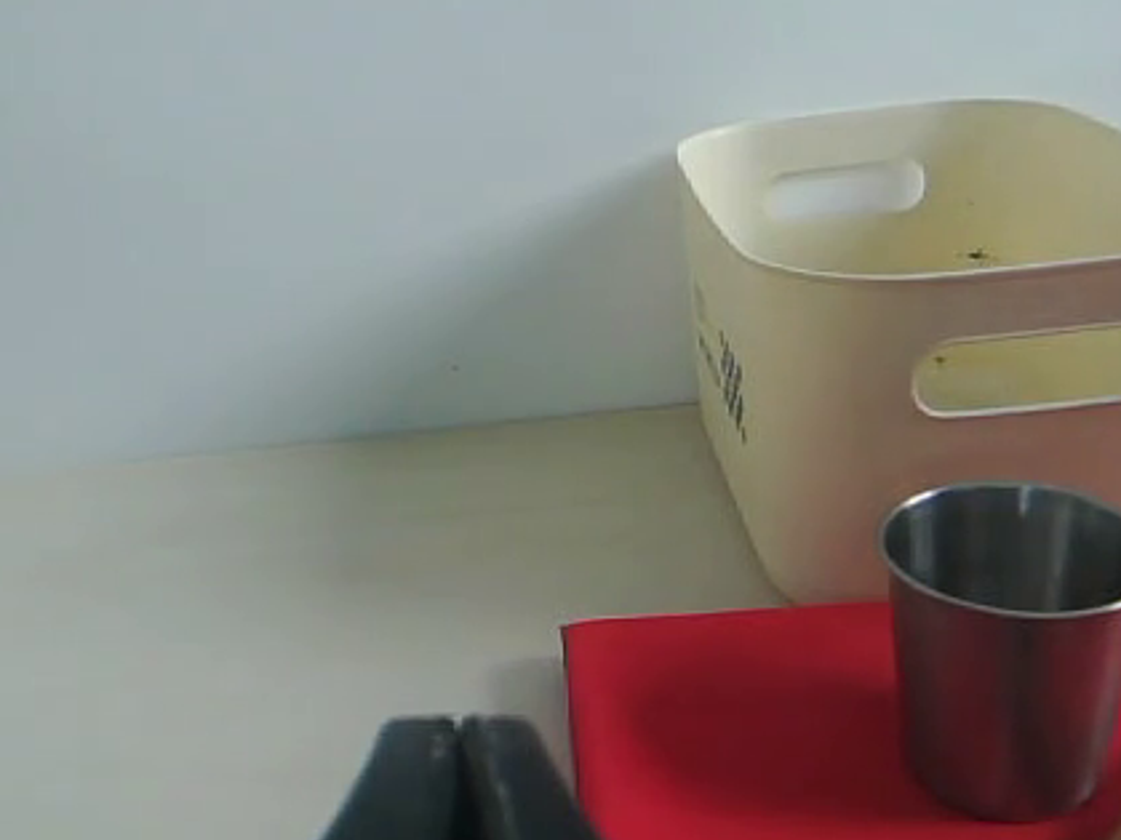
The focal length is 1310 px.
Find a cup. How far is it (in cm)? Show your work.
Position in the image: (1023, 582)
Endpoints: (1023, 484), (1023, 820)
Span in the image = 820 - 484 = 336 px
True span: about 9.7 cm
Depth = focal length * true span / span in the image = 1310 * 9.7 / 336 = 37.8 cm
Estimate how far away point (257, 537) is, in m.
0.61
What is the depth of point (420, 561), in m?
0.57
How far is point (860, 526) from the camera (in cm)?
46.6
